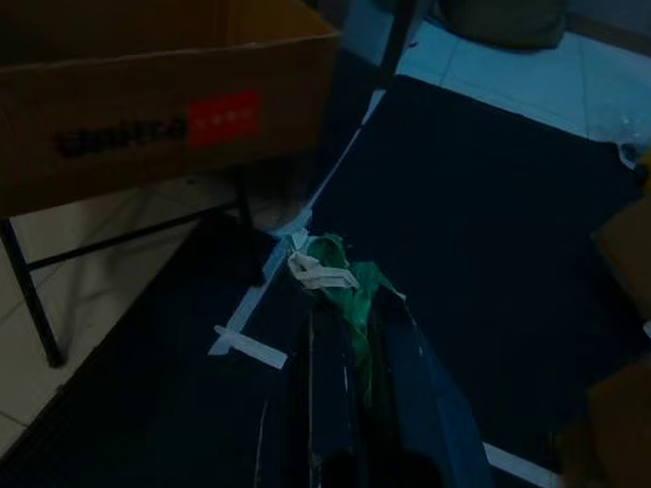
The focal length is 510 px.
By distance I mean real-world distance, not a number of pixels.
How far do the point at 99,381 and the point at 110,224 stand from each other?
0.367 m

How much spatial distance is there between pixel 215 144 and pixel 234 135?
26 mm

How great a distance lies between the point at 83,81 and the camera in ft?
1.541

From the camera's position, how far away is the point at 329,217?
3.923ft

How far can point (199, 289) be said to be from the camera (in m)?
0.982

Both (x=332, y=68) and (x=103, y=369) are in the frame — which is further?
(x=103, y=369)

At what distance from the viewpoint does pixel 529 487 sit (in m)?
0.840

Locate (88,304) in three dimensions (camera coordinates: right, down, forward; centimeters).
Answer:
(-43.1, 11.0, 91.8)

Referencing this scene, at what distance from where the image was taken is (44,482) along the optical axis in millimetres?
706

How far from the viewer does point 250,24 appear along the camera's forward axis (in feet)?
2.602

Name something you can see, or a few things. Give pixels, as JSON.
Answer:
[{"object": "green wrapper", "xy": [356, 304]}]

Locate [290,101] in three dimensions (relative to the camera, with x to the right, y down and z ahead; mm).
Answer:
(-44, -180, 641)

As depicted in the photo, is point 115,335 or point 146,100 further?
point 115,335

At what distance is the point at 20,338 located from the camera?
0.851 metres

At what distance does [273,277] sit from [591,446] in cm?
61.7

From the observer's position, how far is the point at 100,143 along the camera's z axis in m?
0.527

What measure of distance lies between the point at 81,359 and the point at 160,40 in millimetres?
537
